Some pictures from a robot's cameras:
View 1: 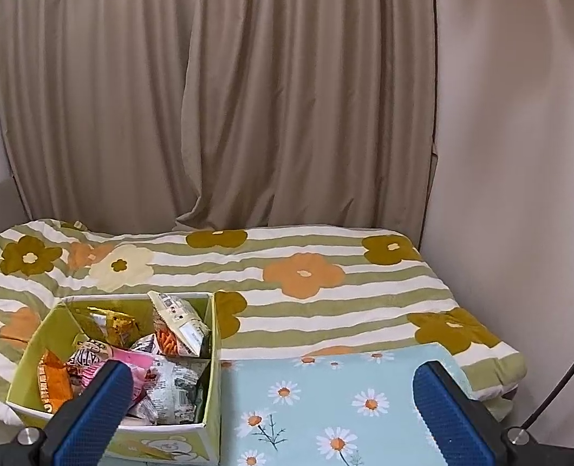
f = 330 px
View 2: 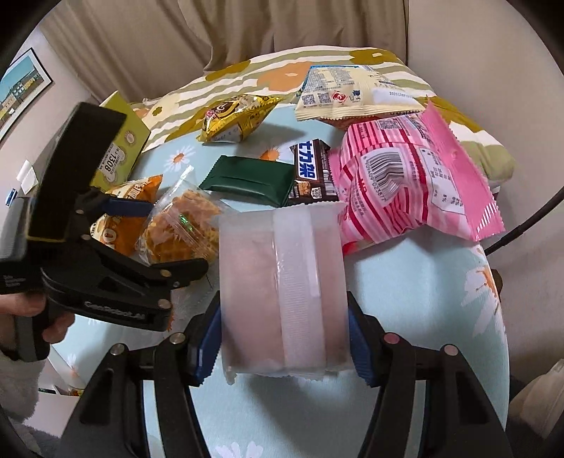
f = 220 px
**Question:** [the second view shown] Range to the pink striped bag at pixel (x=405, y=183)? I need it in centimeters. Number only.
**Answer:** 10.0

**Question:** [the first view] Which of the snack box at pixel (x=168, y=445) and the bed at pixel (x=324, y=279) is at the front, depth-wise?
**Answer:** snack box

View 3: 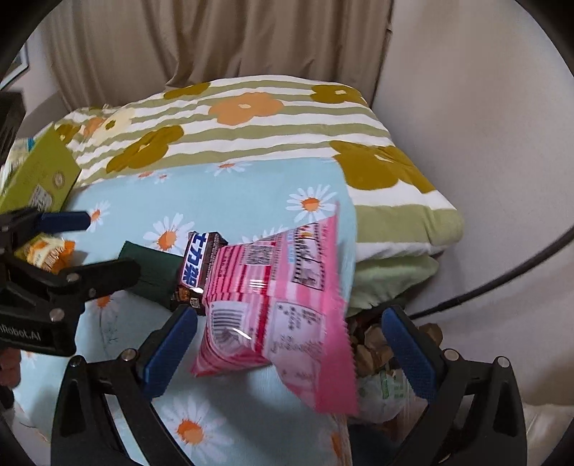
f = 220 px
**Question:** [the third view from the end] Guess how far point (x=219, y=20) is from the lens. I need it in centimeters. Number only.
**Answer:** 118.8

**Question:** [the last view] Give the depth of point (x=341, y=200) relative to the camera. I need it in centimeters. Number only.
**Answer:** 21.2

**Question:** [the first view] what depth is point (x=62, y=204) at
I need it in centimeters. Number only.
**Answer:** 151.8

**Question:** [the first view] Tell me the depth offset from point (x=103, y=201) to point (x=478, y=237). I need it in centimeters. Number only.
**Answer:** -45.0

